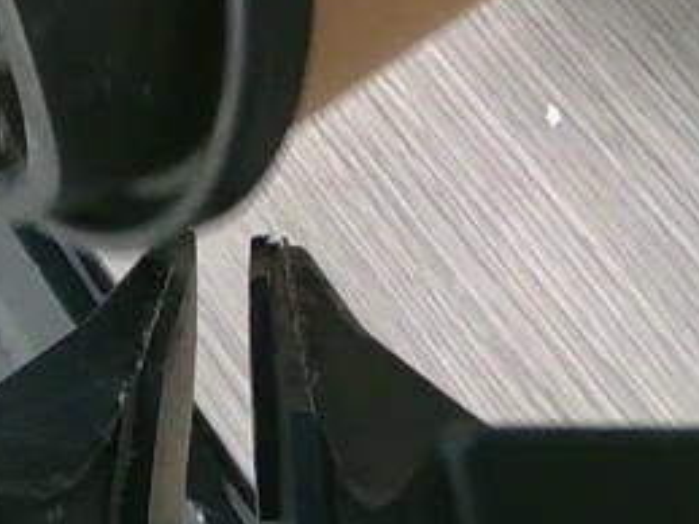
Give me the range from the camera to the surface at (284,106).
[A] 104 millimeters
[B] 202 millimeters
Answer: A
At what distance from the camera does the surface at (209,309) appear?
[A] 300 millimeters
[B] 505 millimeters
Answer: A
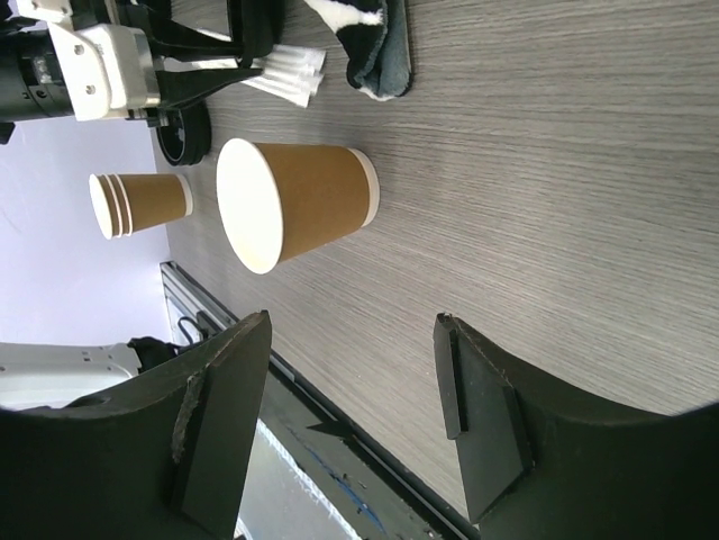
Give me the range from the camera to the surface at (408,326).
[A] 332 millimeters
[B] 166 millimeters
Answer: A
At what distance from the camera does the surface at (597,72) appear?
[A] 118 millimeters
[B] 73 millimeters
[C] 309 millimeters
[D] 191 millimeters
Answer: D
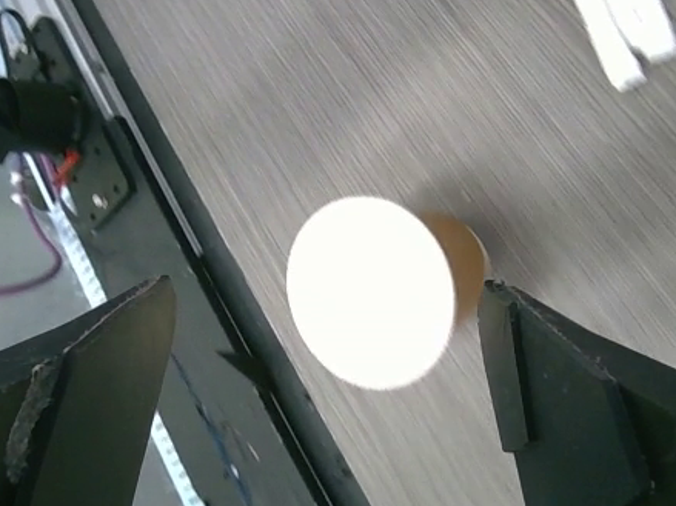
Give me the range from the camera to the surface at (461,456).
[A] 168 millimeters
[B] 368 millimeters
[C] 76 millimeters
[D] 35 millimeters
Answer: B
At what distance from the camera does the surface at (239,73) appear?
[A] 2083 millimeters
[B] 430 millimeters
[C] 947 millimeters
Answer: B
